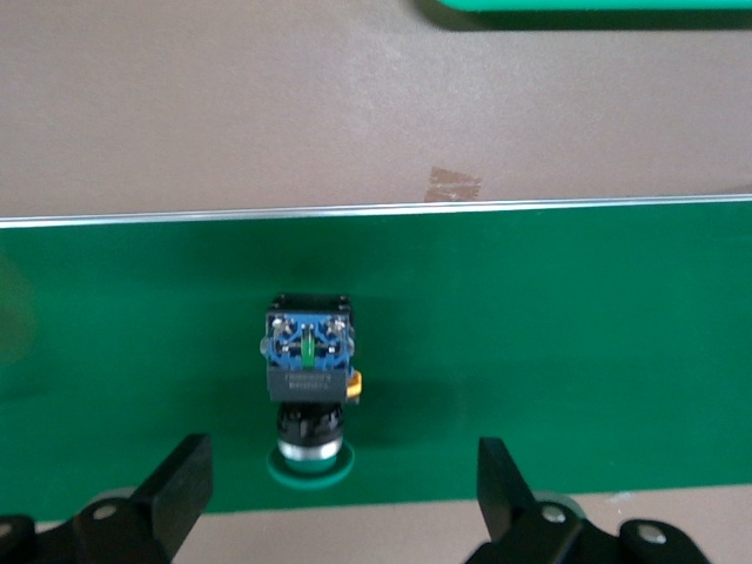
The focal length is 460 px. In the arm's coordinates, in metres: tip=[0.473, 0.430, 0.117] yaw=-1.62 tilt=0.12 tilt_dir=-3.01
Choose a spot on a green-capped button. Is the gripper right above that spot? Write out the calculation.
Green-capped button: at (308, 375)
Spot straight below the gripper: (351, 412)
Error right in the image ≈ -0.015 m
Error up in the image ≈ 0.021 m
Image right, in the arm's axes = (cos(yaw), sin(yaw)) = (cos(-1.62), sin(-1.62)) = (-0.049, -0.999)
Image up, in the arm's axes = (-sin(yaw), cos(yaw)) = (0.999, -0.049)
Move = error right × image right + error up × image up = -0.015 × (-0.049, -0.999) + 0.021 × (0.999, -0.049) = (0.022, 0.014) m
Target = tip + move = (0.473, 0.430) + (0.022, 0.014) = (0.495, 0.444) m
Distance to move = √(0.022² + 0.014²) = 0.026 m
Lined up (within 0.02 m)? 0.026 ≥ 0.02, so no
